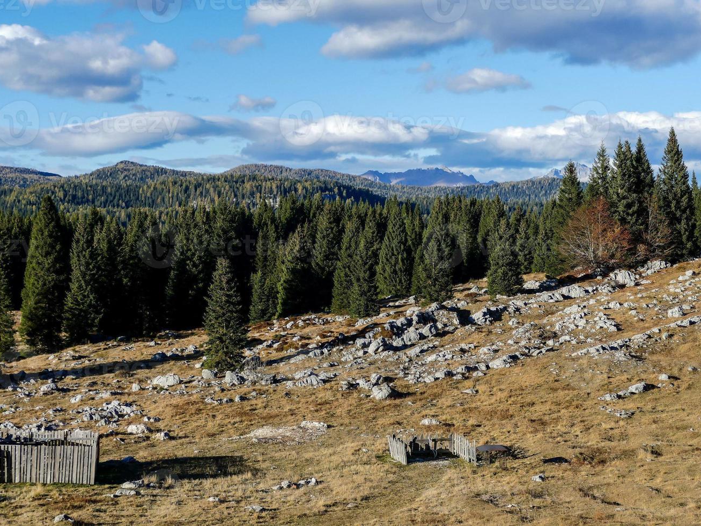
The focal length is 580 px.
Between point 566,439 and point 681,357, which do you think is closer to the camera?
point 566,439

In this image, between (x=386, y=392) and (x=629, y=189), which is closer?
(x=386, y=392)

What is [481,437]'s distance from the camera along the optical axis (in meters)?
32.1

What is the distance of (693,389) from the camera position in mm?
36306

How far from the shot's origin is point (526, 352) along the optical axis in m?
49.1

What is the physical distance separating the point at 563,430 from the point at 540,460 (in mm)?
5685

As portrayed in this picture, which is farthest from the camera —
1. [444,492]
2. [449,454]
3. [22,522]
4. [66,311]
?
[66,311]

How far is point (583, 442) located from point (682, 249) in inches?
2398

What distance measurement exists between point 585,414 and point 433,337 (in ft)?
78.0

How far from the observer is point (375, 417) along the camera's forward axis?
126 feet

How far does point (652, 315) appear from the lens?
52553 mm

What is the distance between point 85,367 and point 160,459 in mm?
32637

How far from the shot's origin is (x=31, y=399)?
155 ft

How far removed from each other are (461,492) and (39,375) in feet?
157

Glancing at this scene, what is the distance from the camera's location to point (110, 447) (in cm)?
3316

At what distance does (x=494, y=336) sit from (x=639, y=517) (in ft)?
119

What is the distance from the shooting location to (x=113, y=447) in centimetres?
3308

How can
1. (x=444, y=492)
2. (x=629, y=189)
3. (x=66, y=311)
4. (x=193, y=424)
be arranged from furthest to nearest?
(x=629, y=189) > (x=66, y=311) > (x=193, y=424) > (x=444, y=492)

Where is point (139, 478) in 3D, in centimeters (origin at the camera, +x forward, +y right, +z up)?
(2605, -953, -974)

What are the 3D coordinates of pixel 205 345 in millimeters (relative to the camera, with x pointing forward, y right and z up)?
(62166, -15595, -8928)

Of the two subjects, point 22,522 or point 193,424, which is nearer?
point 22,522

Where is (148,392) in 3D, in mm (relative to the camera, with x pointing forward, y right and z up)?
(49659, -17378, -11119)

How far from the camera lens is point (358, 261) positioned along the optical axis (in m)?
79.8
